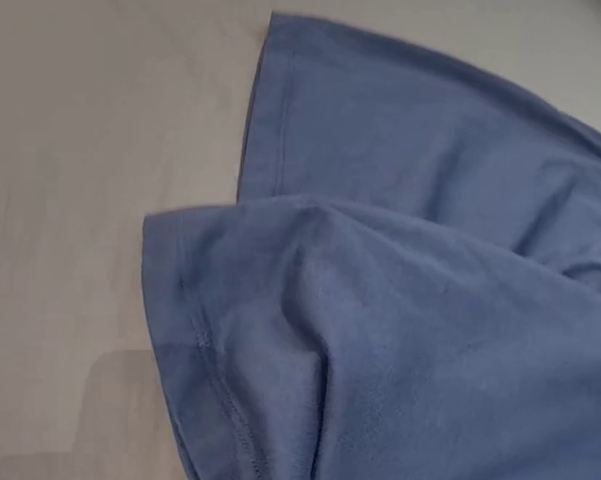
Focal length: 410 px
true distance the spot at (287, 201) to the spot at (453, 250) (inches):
2.9
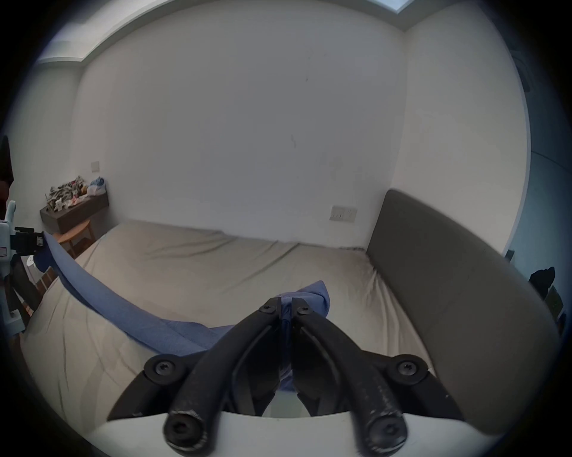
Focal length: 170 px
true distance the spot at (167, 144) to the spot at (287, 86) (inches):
32.7
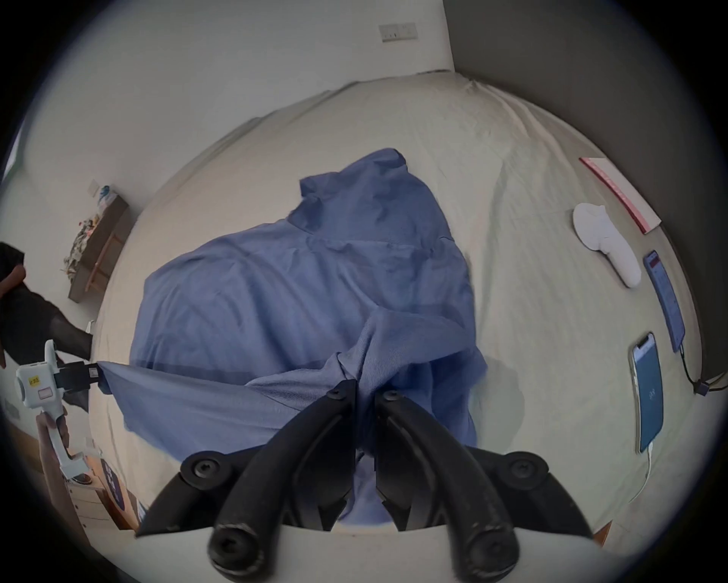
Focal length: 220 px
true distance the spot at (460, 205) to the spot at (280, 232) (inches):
9.2
